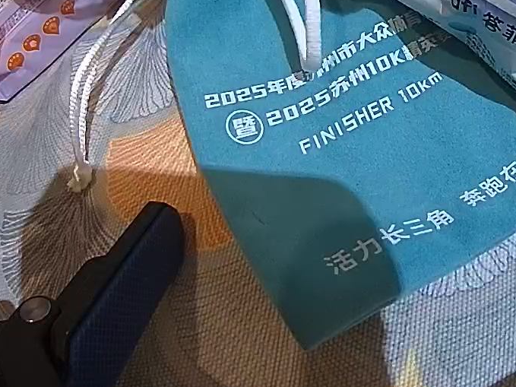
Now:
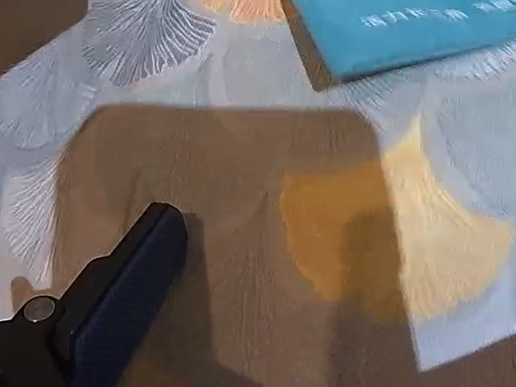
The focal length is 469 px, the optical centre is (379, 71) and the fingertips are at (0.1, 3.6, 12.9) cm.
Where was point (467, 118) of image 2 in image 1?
[469, 341]
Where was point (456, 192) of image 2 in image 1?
out of view
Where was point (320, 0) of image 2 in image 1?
[264, 226]
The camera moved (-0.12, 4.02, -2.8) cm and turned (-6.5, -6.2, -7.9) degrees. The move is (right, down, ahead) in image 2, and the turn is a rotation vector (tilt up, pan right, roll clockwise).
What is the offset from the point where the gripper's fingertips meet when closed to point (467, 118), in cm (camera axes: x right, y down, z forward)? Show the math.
Match in image 1: (469, 341)
Lens distortion: too large to triangulate
Depth ≈ 12.3 cm
Right of the camera = (x - centre x) × depth / focal length = (467 - 379) × 12.3 / 469 = 2.3 cm
Down from the camera = (y - centre y) × depth / focal length = (118 - 71) × 12.3 / 469 = 1.2 cm
From the fingertips = (right, down, depth) - fingertips = (2.3, 1.2, 12.3) - (0.1, 3.6, 12.9) = (2.2, -2.4, -0.6) cm
If I closed now, would that point be between the fingertips? no
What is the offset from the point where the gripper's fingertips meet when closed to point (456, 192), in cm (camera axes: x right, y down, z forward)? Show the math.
Match in image 1: out of view, so can't triangulate
Depth ≈ 11.3 cm
Right of the camera = (x - centre x) × depth / focal length = (456 - 379) × 11.3 / 469 = 1.9 cm
Down from the camera = (y - centre y) × depth / focal length = (192 - 71) × 11.3 / 469 = 2.9 cm
From the fingertips = (right, down, depth) - fingertips = (1.9, 2.9, 11.3) - (0.1, 3.6, 12.9) = (1.8, -0.7, -1.6) cm
If I closed now, would that point be between the fingertips? maybe
